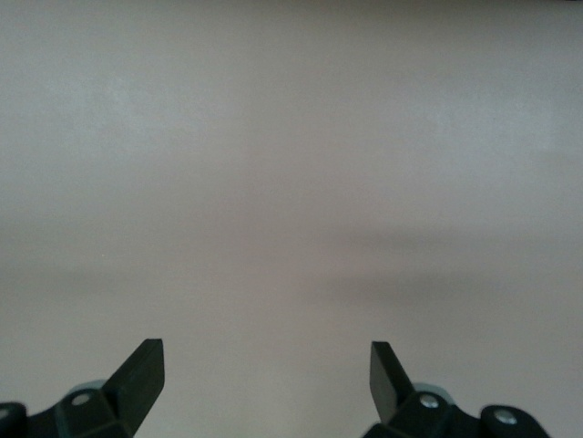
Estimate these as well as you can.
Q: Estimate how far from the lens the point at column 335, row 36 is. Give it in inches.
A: 20.4 inches
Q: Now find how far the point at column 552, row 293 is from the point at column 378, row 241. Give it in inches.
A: 12.8 inches
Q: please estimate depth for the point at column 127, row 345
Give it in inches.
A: 23.0 inches
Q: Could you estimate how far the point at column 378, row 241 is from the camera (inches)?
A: 22.6 inches
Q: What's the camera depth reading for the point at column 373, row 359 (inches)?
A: 5.7 inches
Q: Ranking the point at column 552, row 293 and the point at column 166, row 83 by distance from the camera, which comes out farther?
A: the point at column 552, row 293
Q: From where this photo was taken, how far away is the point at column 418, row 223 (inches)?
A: 22.6 inches
